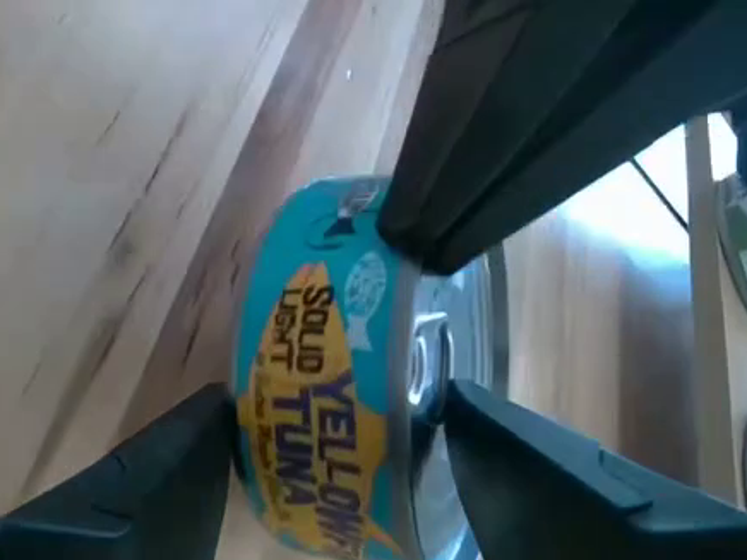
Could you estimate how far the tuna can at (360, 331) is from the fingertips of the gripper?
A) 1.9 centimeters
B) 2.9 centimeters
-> B)
